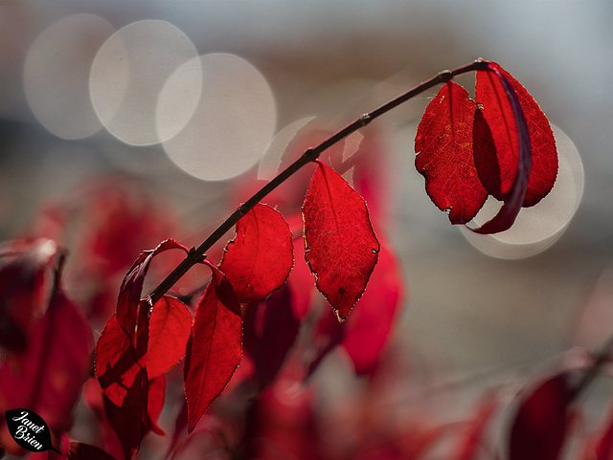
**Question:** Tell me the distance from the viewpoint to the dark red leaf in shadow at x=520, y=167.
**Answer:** around 0.211 m

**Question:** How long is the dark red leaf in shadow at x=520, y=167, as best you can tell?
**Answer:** around 0.037 m

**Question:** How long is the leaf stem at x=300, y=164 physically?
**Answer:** around 0.110 m

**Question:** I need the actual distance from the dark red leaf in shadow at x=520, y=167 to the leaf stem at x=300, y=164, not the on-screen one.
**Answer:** around 0.058 m

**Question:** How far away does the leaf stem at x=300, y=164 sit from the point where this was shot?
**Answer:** around 0.229 m

